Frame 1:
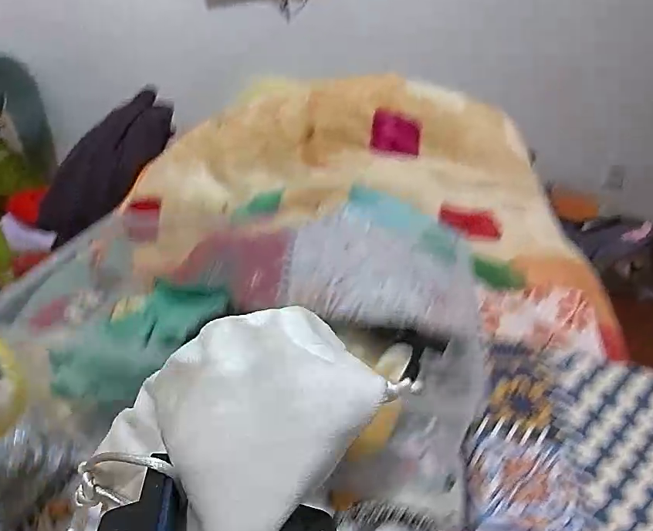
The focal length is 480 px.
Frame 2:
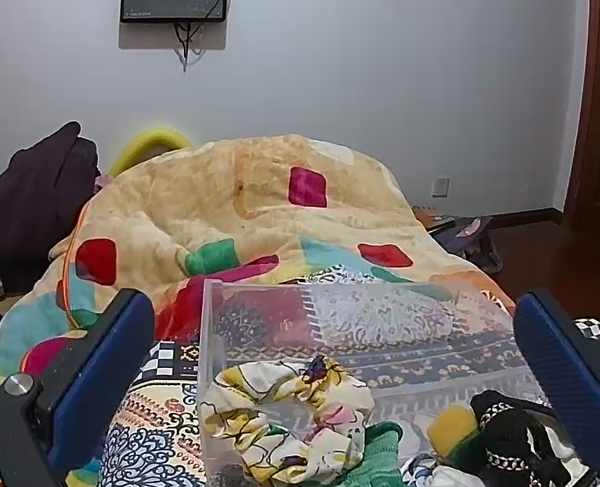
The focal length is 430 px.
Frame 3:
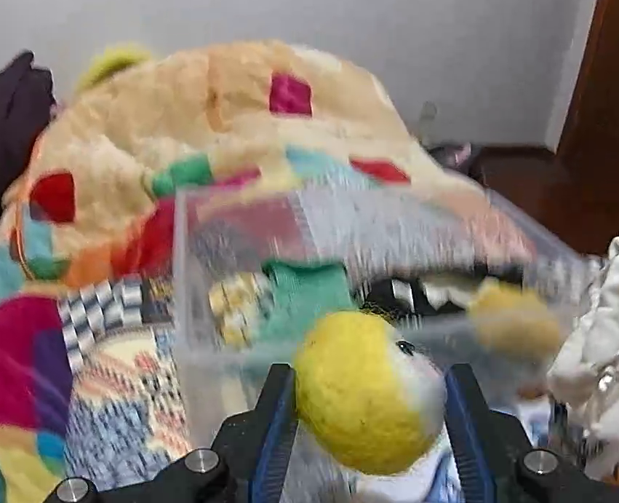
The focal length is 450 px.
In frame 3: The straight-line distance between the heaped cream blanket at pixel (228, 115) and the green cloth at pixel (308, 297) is 574 mm.
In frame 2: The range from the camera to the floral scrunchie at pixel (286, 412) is 238 mm.
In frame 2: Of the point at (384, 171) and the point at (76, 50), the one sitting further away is the point at (76, 50).
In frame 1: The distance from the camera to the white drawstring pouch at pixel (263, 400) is 103 mm.
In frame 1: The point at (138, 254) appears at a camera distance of 357 mm.
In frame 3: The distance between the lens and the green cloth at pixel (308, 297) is 256 mm.
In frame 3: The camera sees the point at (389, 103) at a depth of 930 mm.
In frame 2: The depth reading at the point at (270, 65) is 1585 mm.
